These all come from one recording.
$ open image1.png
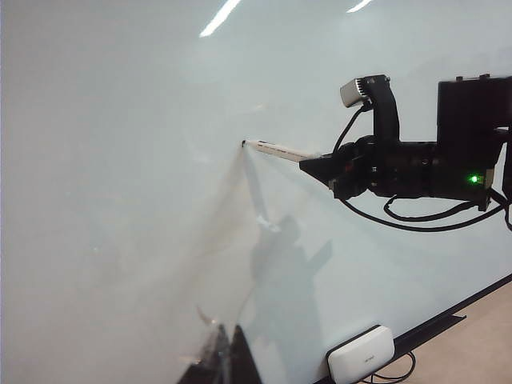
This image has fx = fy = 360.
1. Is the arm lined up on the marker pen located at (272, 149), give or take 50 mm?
no
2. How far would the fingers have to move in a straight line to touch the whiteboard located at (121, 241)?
424 mm
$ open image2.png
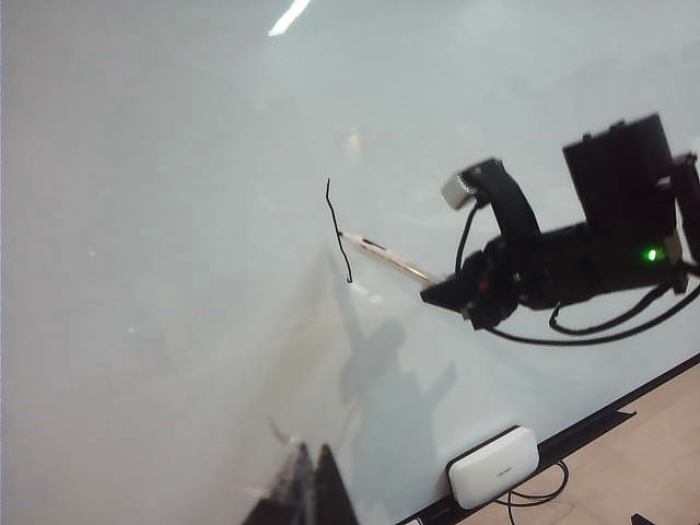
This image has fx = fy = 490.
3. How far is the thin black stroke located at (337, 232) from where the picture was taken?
539 mm
